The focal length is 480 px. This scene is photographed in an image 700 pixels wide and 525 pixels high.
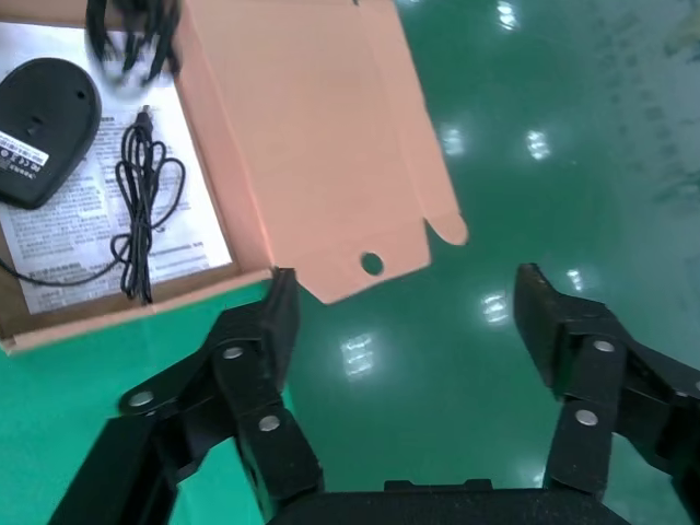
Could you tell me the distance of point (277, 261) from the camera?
1.300 feet

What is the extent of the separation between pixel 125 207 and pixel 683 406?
1.236ft

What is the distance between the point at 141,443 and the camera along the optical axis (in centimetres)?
8.8

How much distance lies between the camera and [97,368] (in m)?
0.34

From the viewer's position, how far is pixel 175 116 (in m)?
0.41

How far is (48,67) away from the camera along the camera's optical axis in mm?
342

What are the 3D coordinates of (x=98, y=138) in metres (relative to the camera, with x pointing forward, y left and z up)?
(0.373, 0.190, 0.094)

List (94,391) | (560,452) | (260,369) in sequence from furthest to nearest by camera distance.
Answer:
(94,391)
(260,369)
(560,452)

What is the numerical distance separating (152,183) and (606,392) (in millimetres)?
375

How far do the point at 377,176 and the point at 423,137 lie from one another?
79 millimetres

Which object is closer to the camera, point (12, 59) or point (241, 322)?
point (241, 322)

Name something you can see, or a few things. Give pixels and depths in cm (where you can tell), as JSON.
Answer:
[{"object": "mouse", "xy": [26, 131], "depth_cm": 32.8}, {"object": "data cable", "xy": [130, 27]}, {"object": "green floor", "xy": [568, 141]}, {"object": "white printed sheet", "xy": [77, 208], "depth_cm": 35.5}, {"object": "box", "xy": [316, 141], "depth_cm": 42.6}]

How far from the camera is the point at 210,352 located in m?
0.11

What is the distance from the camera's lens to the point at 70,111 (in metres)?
0.34

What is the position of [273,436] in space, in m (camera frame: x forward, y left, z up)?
(0.086, 0.013, -0.031)

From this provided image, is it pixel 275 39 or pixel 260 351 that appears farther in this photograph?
pixel 275 39

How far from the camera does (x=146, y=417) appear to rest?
9.5cm

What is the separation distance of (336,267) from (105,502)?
13.67 inches
